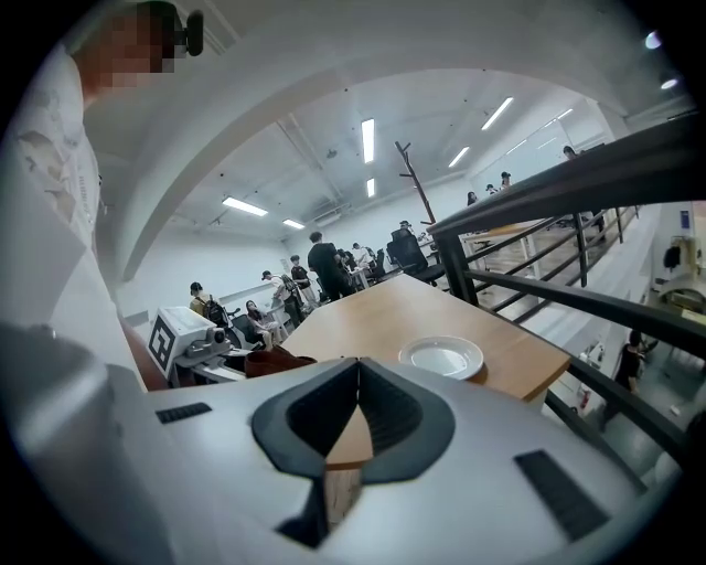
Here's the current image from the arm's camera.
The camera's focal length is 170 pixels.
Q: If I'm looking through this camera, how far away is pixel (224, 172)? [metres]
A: roughly 2.261 m
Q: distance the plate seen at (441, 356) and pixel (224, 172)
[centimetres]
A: roughly 386.1 cm
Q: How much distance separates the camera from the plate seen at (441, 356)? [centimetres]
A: roughly 29.1 cm
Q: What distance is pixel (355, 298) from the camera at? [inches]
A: roughly 45.6 in
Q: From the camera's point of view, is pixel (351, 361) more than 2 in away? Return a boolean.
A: true
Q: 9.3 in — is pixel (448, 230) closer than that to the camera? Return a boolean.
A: false
